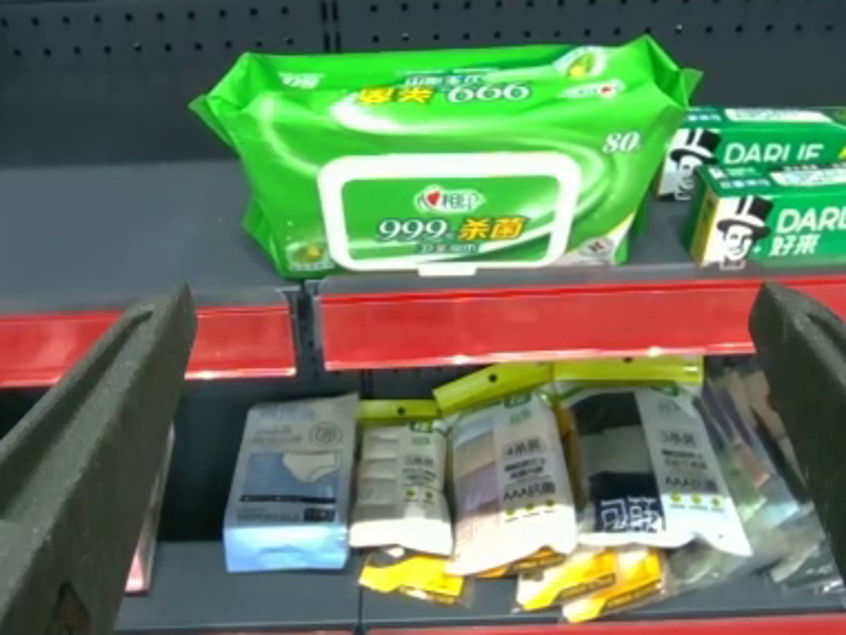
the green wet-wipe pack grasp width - 10.4 cm
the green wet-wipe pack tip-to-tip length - 18.5 cm
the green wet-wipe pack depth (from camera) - 31.0 cm
